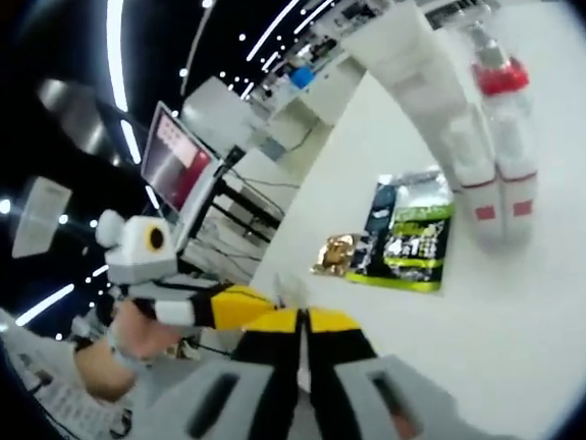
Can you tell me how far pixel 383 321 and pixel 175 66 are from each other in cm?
434.2

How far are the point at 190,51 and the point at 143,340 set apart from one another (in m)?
4.269

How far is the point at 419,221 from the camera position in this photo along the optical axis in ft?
0.657

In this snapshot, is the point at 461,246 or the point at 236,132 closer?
the point at 461,246

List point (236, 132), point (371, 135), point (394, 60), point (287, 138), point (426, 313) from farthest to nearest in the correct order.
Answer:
point (236, 132)
point (287, 138)
point (371, 135)
point (426, 313)
point (394, 60)

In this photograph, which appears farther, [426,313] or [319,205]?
[319,205]

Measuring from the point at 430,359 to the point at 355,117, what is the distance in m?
0.570

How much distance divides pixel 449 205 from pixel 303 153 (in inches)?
125.61

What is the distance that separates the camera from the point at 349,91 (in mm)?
2194

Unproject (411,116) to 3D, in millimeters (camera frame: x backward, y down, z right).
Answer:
(-122, -73, 83)

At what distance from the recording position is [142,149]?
10.548 feet

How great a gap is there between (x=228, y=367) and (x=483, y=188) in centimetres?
15.7

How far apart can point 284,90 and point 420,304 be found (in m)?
3.504

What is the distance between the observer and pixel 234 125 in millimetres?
3959

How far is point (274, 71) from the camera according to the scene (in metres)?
3.953

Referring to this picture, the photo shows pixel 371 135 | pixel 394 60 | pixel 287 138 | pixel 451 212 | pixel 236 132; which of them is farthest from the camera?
pixel 236 132

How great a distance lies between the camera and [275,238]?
46.2 centimetres

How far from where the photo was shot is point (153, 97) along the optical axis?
279.7 cm

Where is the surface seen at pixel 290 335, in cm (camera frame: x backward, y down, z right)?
(-7.9, 4.8, -0.1)

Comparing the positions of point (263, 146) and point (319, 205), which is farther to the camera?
point (263, 146)

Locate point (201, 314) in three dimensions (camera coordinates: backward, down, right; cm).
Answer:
(-14.1, 7.2, -7.1)

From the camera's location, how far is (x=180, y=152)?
504 millimetres

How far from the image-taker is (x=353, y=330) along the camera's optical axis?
7.8cm
